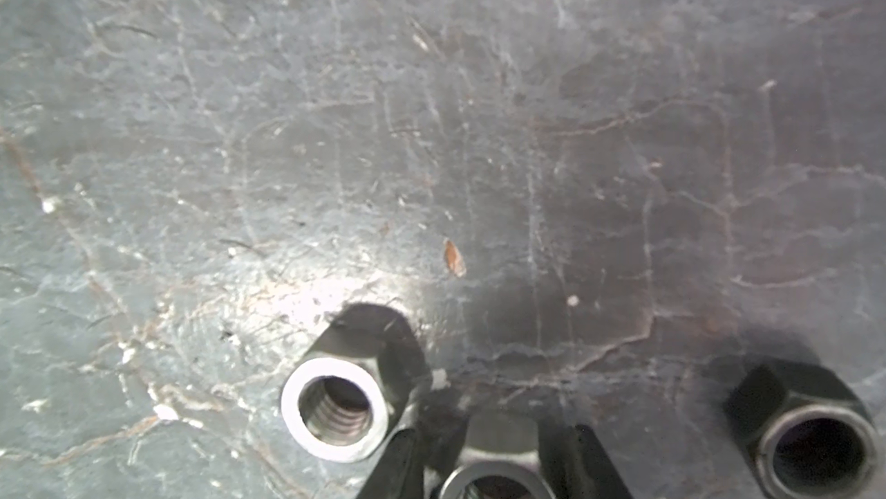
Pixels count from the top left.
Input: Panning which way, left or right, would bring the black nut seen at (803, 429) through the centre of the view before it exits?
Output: Right.
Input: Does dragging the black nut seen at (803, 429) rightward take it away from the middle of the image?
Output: Yes.
